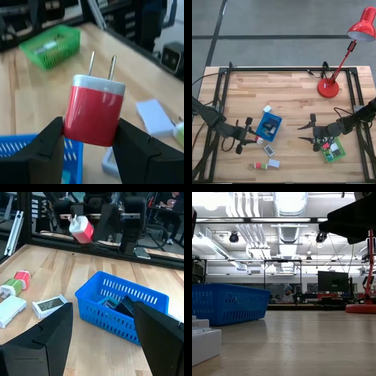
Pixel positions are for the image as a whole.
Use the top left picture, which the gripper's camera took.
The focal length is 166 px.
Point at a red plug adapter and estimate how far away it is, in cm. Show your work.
Position in the image: (94, 109)
Edges: (70, 93), (121, 103)
Size in pixels = √((121 - 70)² + (103 - 93)²) = 52 px
Physical size ≈ 2.8 cm
Distance from the camera = focal length · physical size / size in pixels = 166 · 2.8 / 52 = 8.9 cm
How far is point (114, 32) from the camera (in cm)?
53.3
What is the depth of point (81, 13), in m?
0.70
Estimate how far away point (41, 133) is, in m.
0.08
